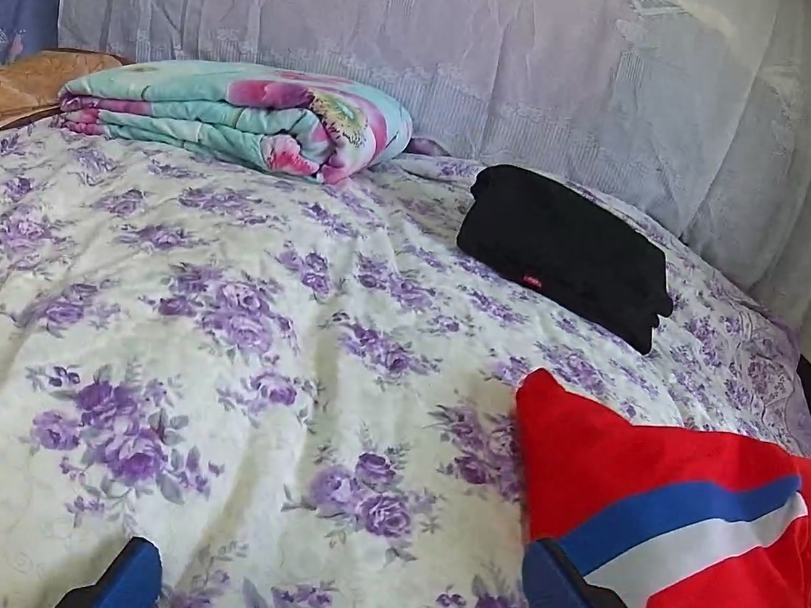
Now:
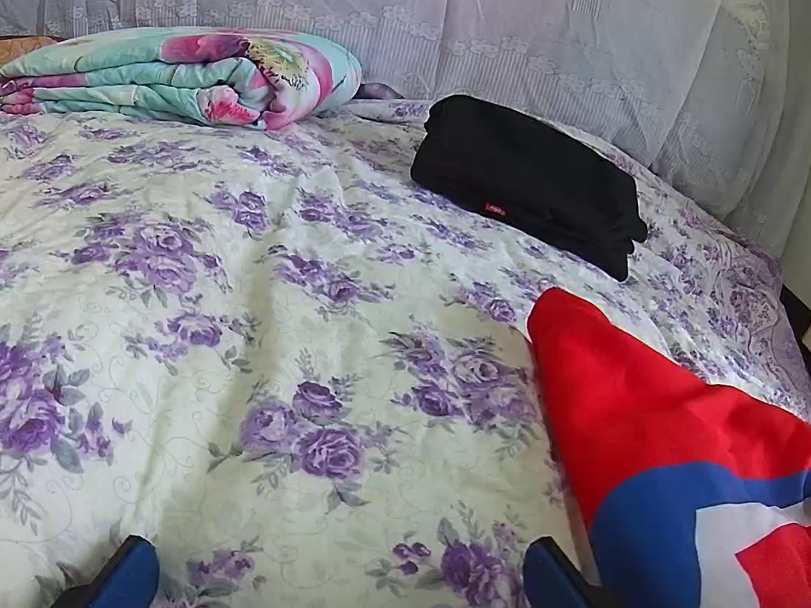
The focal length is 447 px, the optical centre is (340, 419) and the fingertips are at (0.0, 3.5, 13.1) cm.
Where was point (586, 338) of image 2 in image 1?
[607, 419]
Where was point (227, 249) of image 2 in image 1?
[296, 311]
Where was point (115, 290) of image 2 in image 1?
[205, 346]
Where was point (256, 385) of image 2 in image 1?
[324, 448]
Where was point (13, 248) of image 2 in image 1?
[101, 286]
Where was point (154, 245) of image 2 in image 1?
[235, 304]
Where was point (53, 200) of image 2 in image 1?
[131, 239]
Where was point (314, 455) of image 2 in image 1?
[374, 516]
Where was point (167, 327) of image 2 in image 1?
[250, 384]
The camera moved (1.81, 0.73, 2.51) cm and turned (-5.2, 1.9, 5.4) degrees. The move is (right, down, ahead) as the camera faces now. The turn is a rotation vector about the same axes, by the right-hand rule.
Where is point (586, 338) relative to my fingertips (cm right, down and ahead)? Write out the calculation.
Match in image 1: (607, 419)
Lens distortion: too large to triangulate
Estimated depth ~ 18.2 cm
Right of the camera ~ 11.4 cm
Down from the camera ~ -3.8 cm
From the fingertips = (right, down, depth) - fingertips = (11.4, -3.8, 18.2) - (0.0, 3.5, 13.1) = (11.4, -7.3, 5.1) cm
Between the fingers? no
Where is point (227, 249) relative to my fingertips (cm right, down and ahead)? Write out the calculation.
Match in image 1: (296, 311)
Lens distortion: too large to triangulate
Estimated depth ~ 19.8 cm
Right of the camera ~ -5.4 cm
Down from the camera ~ -8.1 cm
From the fingertips = (right, down, depth) - fingertips = (-5.4, -8.1, 19.8) - (0.0, 3.5, 13.1) = (-5.4, -11.6, 6.7) cm
Between the fingers? no
